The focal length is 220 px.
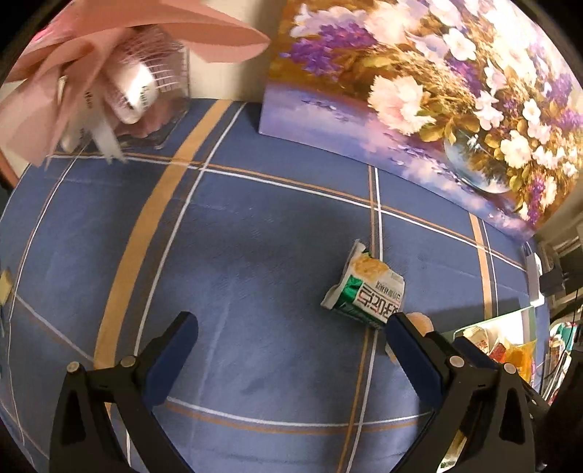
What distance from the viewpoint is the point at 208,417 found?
0.429ft

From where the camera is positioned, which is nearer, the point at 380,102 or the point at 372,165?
the point at 380,102

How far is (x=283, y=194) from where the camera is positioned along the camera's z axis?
0.734 ft

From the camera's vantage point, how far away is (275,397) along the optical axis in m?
0.148

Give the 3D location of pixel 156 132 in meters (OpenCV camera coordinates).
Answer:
(-0.170, -0.150, 0.219)

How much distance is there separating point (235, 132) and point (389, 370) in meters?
0.318

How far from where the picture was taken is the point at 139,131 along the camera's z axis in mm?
200

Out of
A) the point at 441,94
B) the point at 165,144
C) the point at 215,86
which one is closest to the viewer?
the point at 441,94

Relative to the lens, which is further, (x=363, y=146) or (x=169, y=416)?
(x=363, y=146)

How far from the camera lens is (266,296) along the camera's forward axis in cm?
18.0

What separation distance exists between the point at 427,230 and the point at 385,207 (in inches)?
2.63

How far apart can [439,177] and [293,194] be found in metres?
0.215

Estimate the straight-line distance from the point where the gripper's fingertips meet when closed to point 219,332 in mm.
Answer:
71

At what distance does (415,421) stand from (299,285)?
0.193m

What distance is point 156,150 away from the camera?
0.221m

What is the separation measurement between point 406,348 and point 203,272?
15.9cm

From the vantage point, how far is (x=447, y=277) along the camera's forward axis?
0.223 metres

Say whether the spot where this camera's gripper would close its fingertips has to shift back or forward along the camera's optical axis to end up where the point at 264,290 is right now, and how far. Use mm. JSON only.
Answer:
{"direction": "forward", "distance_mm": 52}

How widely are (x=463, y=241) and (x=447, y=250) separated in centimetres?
5.2

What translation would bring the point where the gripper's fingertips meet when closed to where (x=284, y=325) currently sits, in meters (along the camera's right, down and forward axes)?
(-0.005, 0.027, 0.043)

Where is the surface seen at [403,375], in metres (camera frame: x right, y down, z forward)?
(0.108, 0.121, 0.170)

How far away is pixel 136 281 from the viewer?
162mm

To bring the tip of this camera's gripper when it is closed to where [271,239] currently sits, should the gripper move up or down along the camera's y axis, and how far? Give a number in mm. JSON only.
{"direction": "up", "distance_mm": 44}

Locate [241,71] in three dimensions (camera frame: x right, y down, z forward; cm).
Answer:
(-7.0, -25.6, 24.0)

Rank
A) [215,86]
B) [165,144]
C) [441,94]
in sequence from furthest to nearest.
[215,86] > [165,144] > [441,94]

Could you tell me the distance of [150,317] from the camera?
154 mm

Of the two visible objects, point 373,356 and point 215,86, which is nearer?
point 373,356
